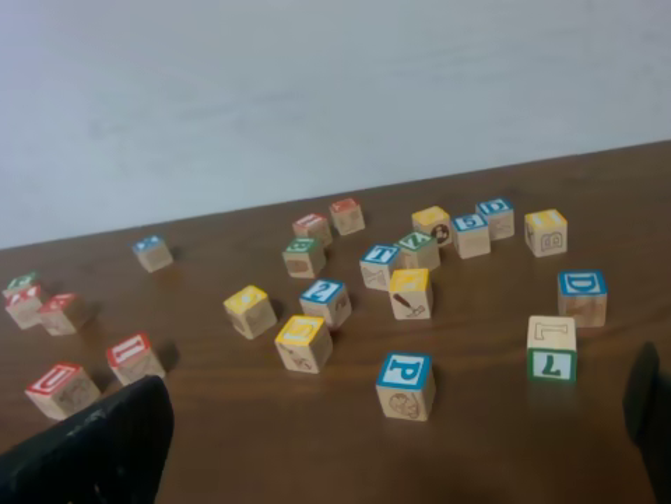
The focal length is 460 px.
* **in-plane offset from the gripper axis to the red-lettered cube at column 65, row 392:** 24.9 cm to the left, then 16.7 cm down.
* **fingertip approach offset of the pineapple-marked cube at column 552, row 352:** 16.3 cm.
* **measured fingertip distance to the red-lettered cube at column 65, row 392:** 35.5 cm.
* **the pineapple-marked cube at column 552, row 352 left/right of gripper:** Right.
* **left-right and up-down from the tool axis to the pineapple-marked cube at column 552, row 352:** 9.9 cm to the right, then 10.7 cm down.
